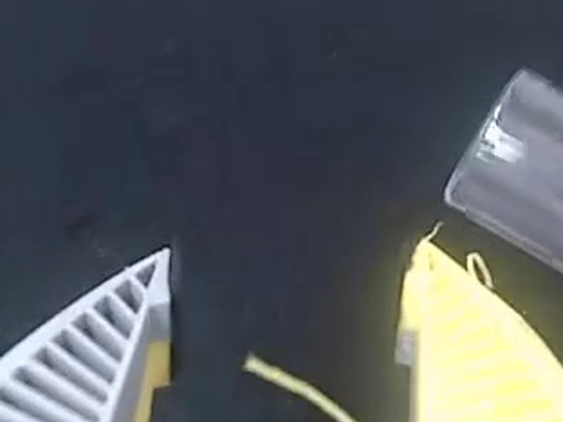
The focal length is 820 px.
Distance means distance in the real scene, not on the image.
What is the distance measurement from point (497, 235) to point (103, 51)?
144 millimetres

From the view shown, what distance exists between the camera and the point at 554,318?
0.778ft

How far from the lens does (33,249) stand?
0.757ft

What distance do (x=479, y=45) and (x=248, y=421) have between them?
16.4 centimetres

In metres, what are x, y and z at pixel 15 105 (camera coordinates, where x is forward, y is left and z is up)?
(0.261, 0.085, 0.034)

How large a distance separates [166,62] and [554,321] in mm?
149

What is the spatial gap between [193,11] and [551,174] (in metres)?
0.14

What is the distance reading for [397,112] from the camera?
0.901ft

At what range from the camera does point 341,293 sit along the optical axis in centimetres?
23.3

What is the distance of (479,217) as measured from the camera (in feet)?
0.81

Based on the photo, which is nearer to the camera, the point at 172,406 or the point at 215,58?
the point at 172,406

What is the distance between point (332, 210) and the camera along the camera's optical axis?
249 mm

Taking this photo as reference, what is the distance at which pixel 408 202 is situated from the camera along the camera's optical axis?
9.97 inches

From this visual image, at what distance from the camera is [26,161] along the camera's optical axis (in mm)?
248

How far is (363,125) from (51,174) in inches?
3.97

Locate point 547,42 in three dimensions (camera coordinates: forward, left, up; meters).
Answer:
(0.302, -0.099, 0.063)

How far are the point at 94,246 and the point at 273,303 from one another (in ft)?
0.17

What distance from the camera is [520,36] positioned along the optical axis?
30.2 centimetres

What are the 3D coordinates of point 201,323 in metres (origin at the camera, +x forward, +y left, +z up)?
(0.223, 0.022, -0.030)
